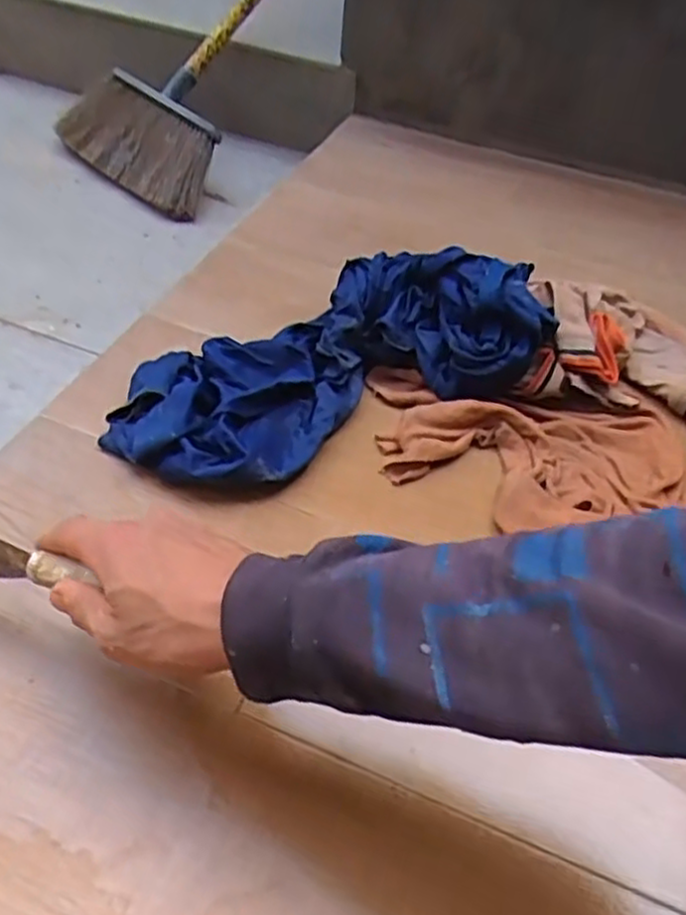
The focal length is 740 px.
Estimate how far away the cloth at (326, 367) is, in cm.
57.2
